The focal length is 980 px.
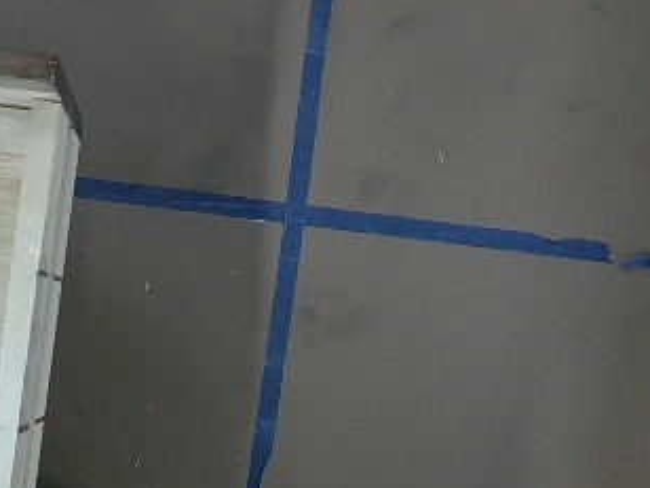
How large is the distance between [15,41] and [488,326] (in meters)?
0.27

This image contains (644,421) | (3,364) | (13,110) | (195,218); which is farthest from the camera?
(644,421)

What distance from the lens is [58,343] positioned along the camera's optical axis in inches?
18.24

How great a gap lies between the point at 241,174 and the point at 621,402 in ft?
0.71

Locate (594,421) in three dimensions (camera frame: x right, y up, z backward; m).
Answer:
(0.131, -0.087, -0.498)

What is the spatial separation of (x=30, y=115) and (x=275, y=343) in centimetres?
19.2

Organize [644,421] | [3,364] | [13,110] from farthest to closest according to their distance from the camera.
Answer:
1. [644,421]
2. [13,110]
3. [3,364]

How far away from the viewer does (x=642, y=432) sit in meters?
0.50

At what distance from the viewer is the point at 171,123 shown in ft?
1.52

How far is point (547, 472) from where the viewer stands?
1.630 feet

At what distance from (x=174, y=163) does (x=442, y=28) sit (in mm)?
142

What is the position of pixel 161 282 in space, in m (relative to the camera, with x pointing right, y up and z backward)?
(-0.079, -0.018, -0.468)

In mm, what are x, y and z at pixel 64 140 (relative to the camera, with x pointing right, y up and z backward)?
(-90, 36, -334)

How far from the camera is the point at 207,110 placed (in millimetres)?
467

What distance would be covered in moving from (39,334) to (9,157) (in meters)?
0.07

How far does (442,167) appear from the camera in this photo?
0.48m

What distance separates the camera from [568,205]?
19.33 inches

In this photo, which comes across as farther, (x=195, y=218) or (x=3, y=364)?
(x=195, y=218)

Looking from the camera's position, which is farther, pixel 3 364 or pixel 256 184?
pixel 256 184

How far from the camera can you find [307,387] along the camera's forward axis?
0.48 metres

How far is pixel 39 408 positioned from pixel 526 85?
277 millimetres

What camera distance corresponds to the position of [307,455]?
1.579 feet
